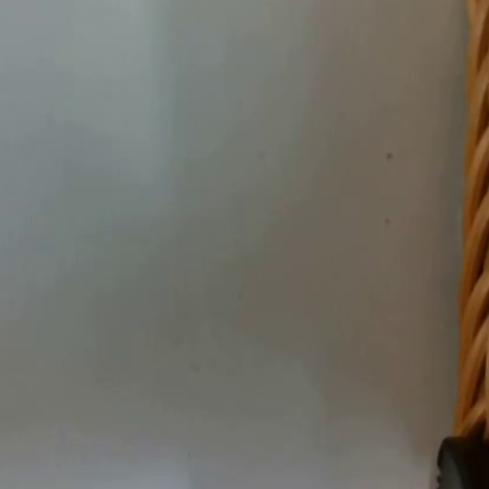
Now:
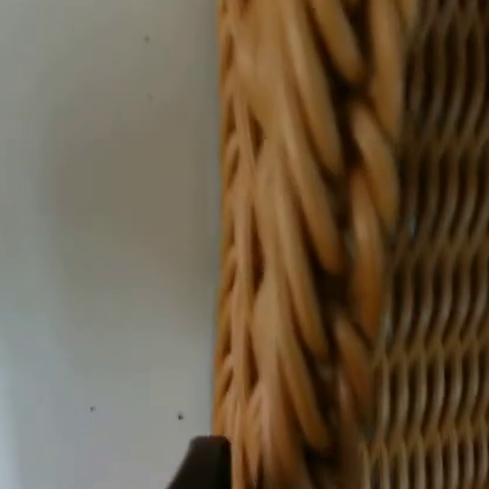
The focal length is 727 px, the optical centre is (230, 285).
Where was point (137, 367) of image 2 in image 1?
out of view
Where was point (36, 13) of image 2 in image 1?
[262, 141]
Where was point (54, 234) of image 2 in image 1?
[268, 389]
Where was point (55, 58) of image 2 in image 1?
[279, 190]
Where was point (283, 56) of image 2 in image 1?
moved
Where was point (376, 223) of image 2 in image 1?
moved
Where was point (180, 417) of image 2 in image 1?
out of view
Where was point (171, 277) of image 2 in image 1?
[394, 426]
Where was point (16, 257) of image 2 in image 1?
[226, 418]
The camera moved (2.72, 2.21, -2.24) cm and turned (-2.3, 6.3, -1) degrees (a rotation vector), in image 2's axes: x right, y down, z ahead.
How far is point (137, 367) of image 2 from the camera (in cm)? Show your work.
Match in image 1: out of view, so can't triangulate
Depth ~ 16.0 cm
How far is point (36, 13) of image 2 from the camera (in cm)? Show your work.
Match in image 1: (262, 141)
Lens distortion: small
Without the rotation = (262, 141) rotated by (2.3, -6.3, 1) degrees = (185, 110)
Shift in x = 185 - 36 = 149 px
Pixels from centre = 185 - 230 = -45 px
Depth = (focal length * move right - pixels from centre * move ahead) / shift = (727 * 2.72 - (-45) * (-2.24)) / 149 = (1977.44 - 100.8) / 149 = 1876.64 / 149 = 12.6 cm
